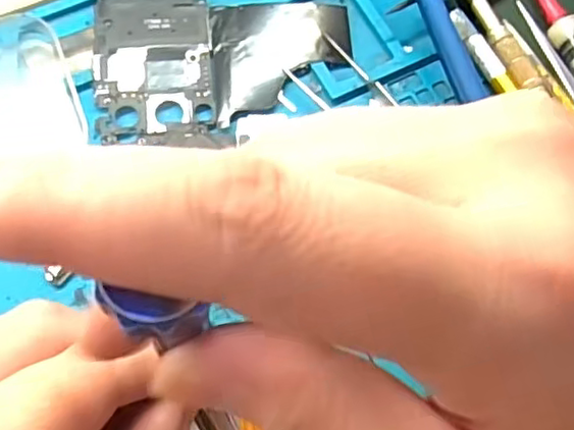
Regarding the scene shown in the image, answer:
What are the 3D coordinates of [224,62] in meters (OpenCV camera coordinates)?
(-0.025, -0.060, 0.251)

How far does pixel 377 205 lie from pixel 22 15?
218 millimetres

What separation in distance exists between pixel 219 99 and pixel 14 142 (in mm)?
76

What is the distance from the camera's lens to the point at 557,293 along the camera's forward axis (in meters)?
0.08

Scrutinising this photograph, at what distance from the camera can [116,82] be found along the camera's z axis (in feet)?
0.80

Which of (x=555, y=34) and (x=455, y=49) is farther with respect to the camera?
(x=555, y=34)

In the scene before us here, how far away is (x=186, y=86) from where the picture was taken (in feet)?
0.81

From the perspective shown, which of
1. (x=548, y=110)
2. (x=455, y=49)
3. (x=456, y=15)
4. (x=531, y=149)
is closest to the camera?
(x=531, y=149)

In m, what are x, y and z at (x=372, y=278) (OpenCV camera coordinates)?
(0.010, 0.007, 0.079)

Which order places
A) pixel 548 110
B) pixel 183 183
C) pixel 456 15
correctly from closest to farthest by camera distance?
pixel 183 183 < pixel 548 110 < pixel 456 15

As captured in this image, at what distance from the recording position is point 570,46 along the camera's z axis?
0.27 metres

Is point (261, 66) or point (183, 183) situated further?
point (261, 66)

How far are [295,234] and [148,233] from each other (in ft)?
0.06

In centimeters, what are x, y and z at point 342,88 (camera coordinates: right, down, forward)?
(2.1, -5.0, 25.2)

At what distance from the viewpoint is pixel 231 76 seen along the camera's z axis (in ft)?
0.82

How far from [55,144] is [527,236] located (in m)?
0.19

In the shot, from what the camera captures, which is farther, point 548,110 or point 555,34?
point 555,34

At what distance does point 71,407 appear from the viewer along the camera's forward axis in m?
0.15

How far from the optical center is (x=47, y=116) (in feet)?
0.78

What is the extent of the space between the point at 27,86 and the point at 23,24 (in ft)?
0.09

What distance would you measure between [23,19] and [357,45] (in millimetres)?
133

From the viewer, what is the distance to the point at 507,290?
8.2 centimetres

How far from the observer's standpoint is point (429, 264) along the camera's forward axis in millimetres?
80
